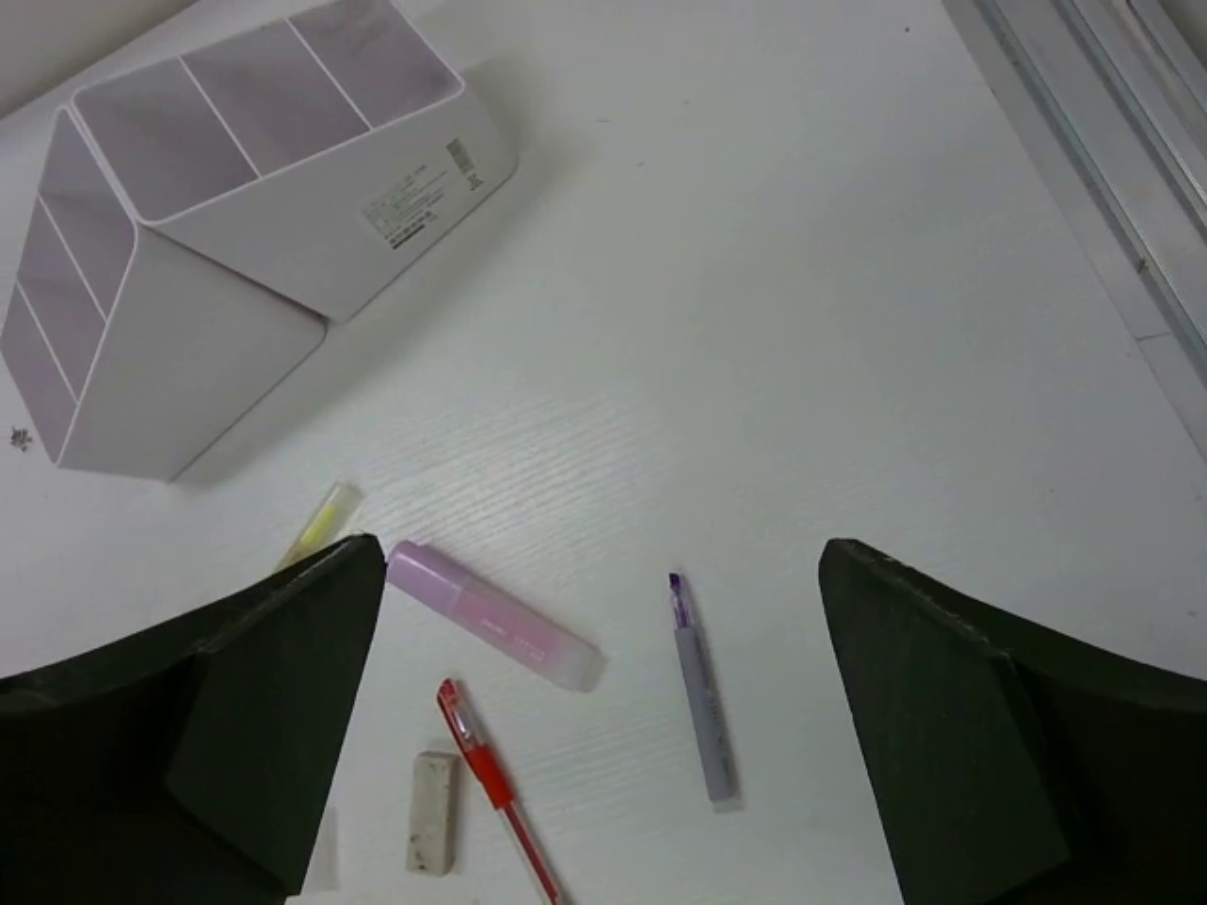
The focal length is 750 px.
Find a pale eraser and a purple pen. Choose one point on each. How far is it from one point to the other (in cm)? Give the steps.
Pale eraser: pixel (432, 811), depth ~ 35.5 cm
Purple pen: pixel (700, 689), depth ~ 33.5 cm
Gap across the image ~ 14.2 cm
Depth gap = 35.5 - 33.5 = 2.0 cm
Total distance = sqrt(gap across the image**2 + depth gap**2) = sqrt(14.2**2 + 2.0**2) = 14.3 cm
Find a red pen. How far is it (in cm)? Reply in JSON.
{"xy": [493, 785], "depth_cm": 35.1}
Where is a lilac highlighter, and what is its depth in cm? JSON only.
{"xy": [489, 615], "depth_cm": 36.0}
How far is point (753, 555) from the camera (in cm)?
34.5
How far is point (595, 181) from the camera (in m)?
0.404
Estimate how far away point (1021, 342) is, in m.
0.329
